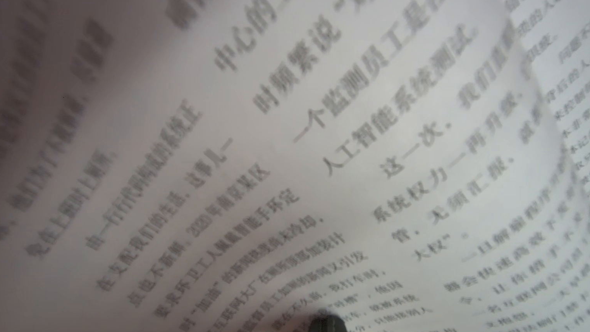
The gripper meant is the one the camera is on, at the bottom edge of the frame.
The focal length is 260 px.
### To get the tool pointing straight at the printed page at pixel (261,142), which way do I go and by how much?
1.5cm to the left, 6.9cm up.

